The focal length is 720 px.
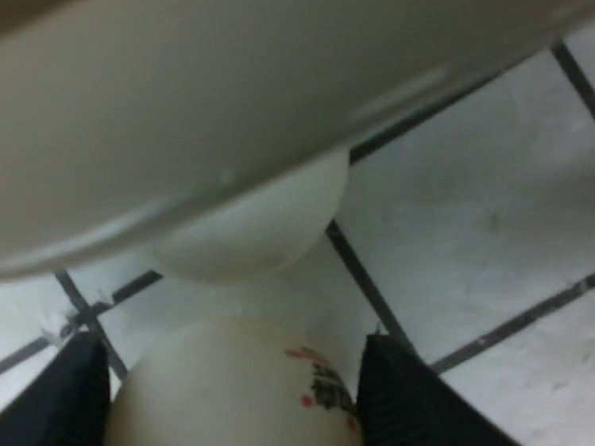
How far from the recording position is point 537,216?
0.12m

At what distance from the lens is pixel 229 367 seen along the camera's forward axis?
9.6 cm

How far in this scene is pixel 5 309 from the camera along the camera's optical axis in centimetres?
12.4

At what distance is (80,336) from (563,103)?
0.284ft

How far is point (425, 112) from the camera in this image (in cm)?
12.2

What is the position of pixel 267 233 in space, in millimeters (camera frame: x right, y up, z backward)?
(-5, -2, -116)

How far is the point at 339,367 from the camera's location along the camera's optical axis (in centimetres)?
12.4

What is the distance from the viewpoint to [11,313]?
0.408 ft

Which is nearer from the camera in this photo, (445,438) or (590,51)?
(445,438)

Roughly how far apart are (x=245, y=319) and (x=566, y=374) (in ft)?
0.18

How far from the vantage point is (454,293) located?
0.12 m

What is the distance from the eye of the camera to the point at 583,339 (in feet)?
0.41

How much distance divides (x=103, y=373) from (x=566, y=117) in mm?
84

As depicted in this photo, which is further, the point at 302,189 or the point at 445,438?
the point at 302,189

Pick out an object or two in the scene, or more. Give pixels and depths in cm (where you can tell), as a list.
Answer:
- bin (105, 115)
- printed ball (223, 424): 9.1 cm

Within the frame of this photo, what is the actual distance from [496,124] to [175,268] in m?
0.06

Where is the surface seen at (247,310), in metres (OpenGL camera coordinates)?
(-0.009, -0.015, -0.123)
